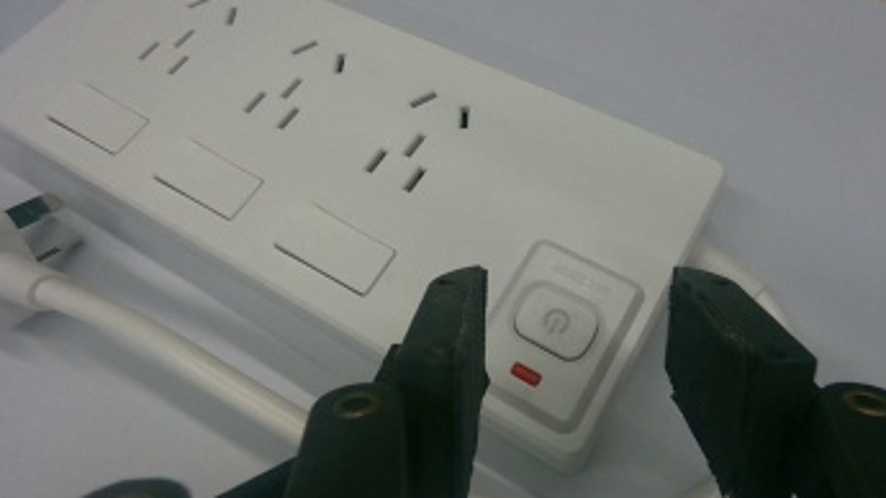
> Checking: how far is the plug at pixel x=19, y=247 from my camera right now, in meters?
0.146 m.
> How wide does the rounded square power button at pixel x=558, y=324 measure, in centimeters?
1.8 cm.
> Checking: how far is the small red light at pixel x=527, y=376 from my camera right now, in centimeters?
12.2 cm.
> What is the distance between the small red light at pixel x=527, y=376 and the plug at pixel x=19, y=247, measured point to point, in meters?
0.139 m.
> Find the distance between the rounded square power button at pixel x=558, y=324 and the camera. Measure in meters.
0.126 m.
